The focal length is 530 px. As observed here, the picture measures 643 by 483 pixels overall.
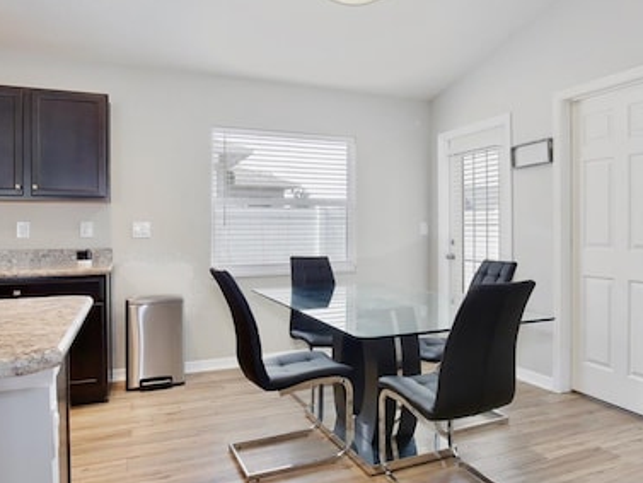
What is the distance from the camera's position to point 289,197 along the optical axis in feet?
15.1

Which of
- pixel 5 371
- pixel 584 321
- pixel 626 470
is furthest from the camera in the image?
pixel 584 321

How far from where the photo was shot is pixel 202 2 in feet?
11.1

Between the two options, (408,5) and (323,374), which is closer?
(323,374)

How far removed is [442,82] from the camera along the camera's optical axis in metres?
4.61

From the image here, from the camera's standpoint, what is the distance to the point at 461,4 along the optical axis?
3510 mm

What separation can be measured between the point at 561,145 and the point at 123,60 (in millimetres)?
3201

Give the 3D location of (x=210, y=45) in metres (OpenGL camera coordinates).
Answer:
(-0.78, 1.41, -3.85)

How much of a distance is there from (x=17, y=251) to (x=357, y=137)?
276 centimetres

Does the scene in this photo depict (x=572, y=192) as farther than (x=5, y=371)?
Yes

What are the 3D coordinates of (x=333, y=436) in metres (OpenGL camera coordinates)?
(0.07, -1.03, -2.87)

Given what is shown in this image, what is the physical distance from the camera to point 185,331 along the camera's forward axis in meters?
4.30

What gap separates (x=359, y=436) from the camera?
2.83 metres

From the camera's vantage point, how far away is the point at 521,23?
373 centimetres

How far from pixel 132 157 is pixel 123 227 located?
53 centimetres

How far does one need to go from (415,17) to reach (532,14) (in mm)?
855

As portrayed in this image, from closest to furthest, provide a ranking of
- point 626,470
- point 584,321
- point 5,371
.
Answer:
point 5,371 → point 626,470 → point 584,321

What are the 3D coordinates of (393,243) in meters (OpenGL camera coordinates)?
(0.68, -0.01, -4.93)

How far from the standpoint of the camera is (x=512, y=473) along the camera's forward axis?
2440 mm

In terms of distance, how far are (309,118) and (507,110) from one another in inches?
65.6

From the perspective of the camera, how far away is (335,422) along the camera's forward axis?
3108mm

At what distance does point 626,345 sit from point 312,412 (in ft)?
6.48

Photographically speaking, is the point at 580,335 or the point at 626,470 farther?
the point at 580,335
